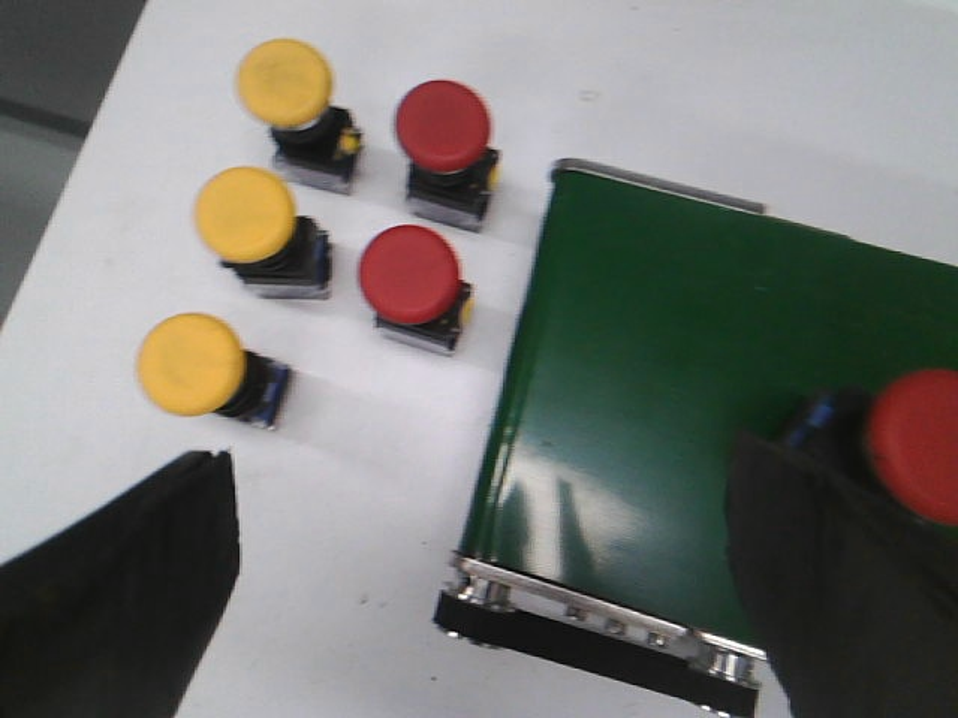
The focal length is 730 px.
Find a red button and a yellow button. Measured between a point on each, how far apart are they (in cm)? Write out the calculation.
Red button: at (443, 126), depth ≈ 28.2 cm
Yellow button: at (190, 365), depth ≈ 26.2 cm
Difference in the image plane ≈ 12.7 cm
Depth difference = 28.2 - 26.2 = 2.0 cm
Total distance = √(difference in the image plane² + depth difference²) = √(12.7² + 2.0²) = 12.9 cm
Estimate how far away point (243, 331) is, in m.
0.341
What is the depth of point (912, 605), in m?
0.069
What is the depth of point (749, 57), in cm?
37.1
